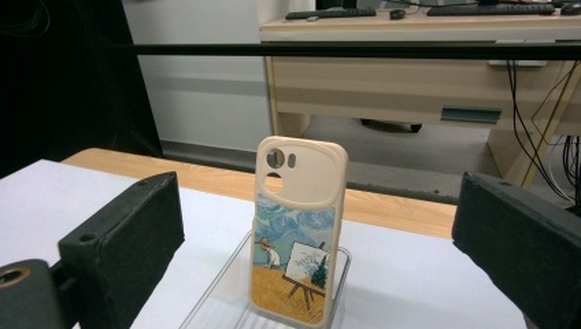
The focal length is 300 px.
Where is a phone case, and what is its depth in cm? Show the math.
Location: (298, 233)
Opposite edges: (252, 229), (338, 236)
Size in pixels = sqrt((338 - 252)**2 + (236 - 229)**2) = 86 px
True size ~ 8.0 cm
Depth = focal length * true size / size in pixels = 300 * 8.0 / 86 = 27.9 cm
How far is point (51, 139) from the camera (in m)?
1.337
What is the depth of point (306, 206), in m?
0.254
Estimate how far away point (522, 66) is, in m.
1.077
